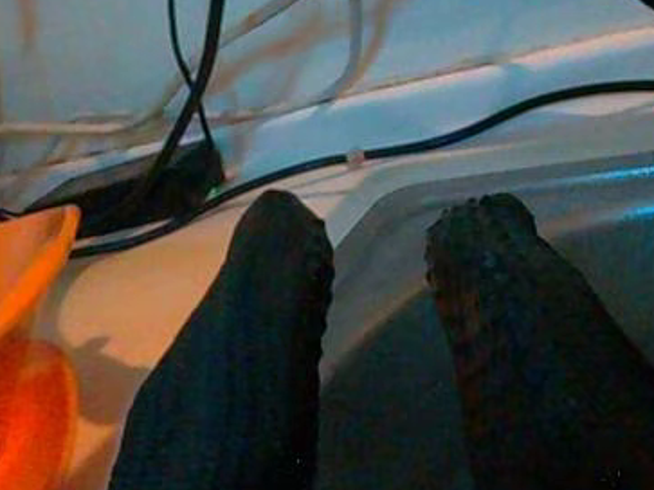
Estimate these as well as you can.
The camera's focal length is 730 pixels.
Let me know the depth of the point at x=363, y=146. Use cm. 42.5 centimeters
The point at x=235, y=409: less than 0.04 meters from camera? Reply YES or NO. NO
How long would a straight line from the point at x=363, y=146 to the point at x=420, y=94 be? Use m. 0.049 meters
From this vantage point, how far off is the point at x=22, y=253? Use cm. 28.2 centimeters
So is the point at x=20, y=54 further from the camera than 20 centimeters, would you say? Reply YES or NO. YES
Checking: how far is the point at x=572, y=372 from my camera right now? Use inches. 2.6 inches
